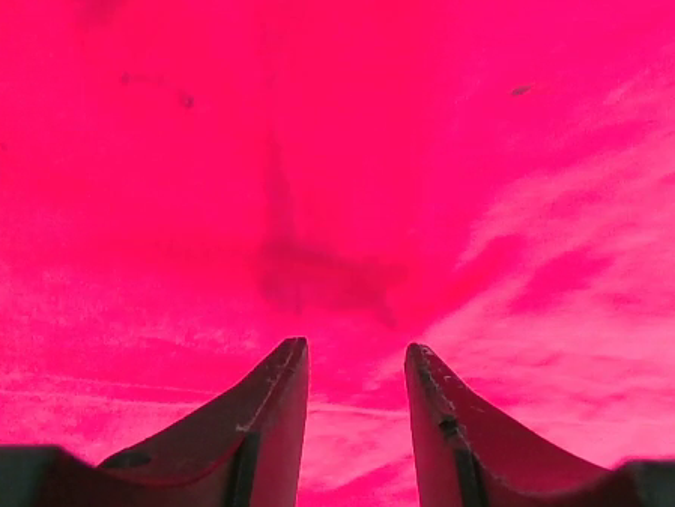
**Question:** Determine the distance from the spot at pixel <185, 313> to the red cloth @ <378, 140>. Report lengths in meters.
**Answer:** Around 0.077 m

**Question:** Report the depth value at the red cloth @ <378, 140>. Report lengths in meters.
**Answer:** Around 0.154 m

**Question:** How far does the camera sit from the spot at pixel <502, 455>? Report lengths in meters.
**Answer:** Around 0.076 m

**Question:** The spot at pixel <478, 343> nearer to the lens than the spot at pixel <617, 72>?
**Answer:** No

**Question:** Between the spot at pixel <502, 455> and the spot at pixel <478, 343>, what's the distance? Report lengths in meters.
**Answer:** Around 0.114 m

